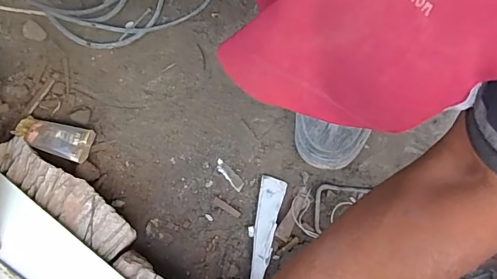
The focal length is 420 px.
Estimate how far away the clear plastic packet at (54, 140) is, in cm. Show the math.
Edge pixels: (17, 124), (90, 150)
Real size ≈ 10.7 cm
Apparent size = √((90 − 17)² + (150 − 124)²) = 77 px
Depth = focal length × real size / apparent size = 420 × 10.7 / 77 = 58.4 cm
